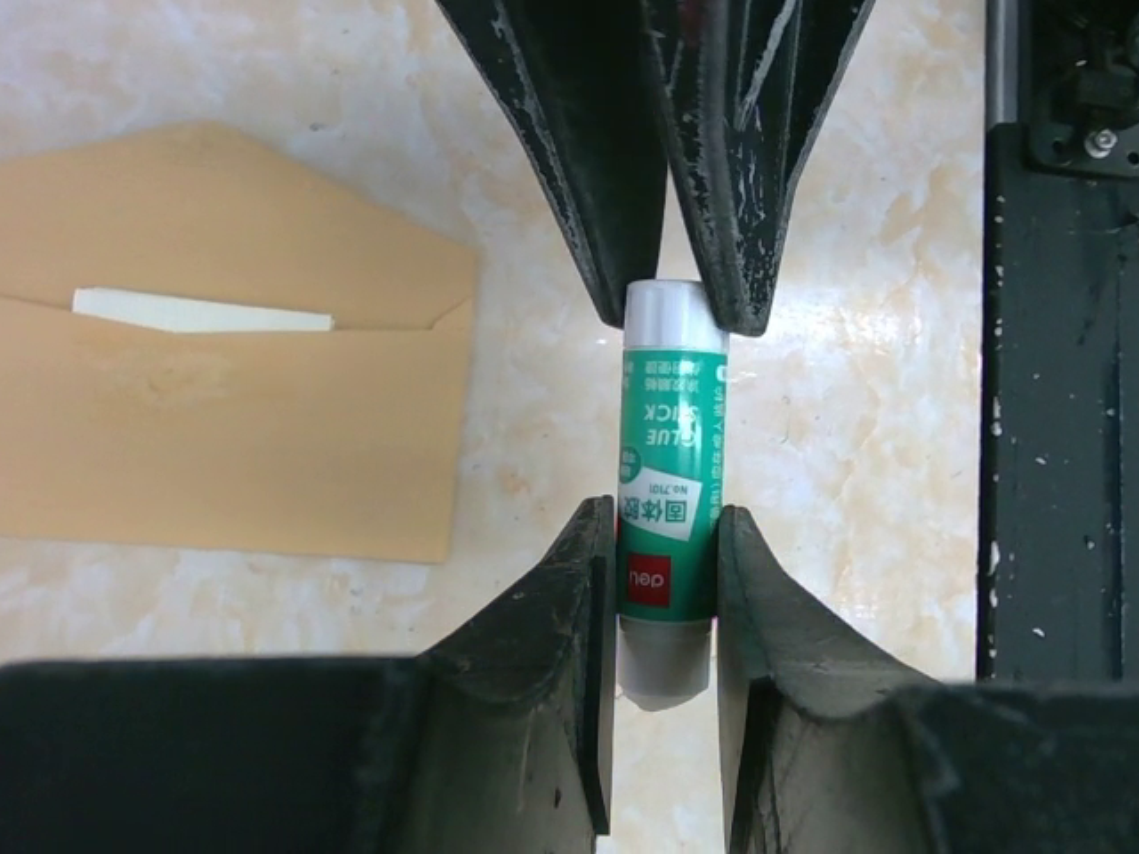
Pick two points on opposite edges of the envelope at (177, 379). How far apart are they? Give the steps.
Actual size ≈ 16.9 cm
Edge pixels: (168, 544), (193, 125)
Size in pixels = √((193 - 168)² + (544 - 125)²) = 420 px
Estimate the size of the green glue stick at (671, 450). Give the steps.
Actual size ≈ 7.5 cm
Edge pixels: (661, 709), (678, 281)
Size in pixels = √((678 - 661)² + (709 - 281)²) = 428 px
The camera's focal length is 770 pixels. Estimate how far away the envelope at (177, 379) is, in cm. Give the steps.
Distance from the camera = focal length · actual size / size in pixels = 770 · 16.9 / 420 = 31.0 cm
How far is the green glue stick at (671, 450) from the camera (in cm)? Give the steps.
Distance from the camera = focal length · actual size / size in pixels = 770 · 7.5 / 428 = 13.5 cm
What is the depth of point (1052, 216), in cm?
36.8
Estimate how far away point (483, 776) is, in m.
0.05
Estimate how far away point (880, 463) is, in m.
0.34
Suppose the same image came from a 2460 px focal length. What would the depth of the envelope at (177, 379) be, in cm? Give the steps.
Distance from the camera = focal length · actual size / size in pixels = 2460 · 16.9 / 420 = 99.0 cm
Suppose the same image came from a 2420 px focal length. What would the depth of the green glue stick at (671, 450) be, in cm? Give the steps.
Distance from the camera = focal length · actual size / size in pixels = 2420 · 7.5 / 428 = 42.4 cm
